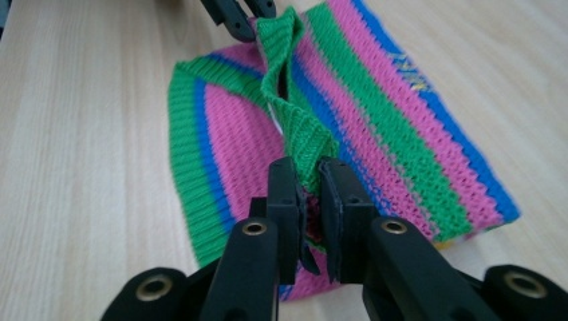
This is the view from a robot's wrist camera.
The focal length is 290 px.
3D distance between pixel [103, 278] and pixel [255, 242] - 4 in
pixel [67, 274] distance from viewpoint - 5 in
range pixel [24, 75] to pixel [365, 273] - 10 in
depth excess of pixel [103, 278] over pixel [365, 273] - 2 in
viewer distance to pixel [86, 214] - 6 in
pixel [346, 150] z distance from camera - 6 in
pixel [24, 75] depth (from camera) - 8 in
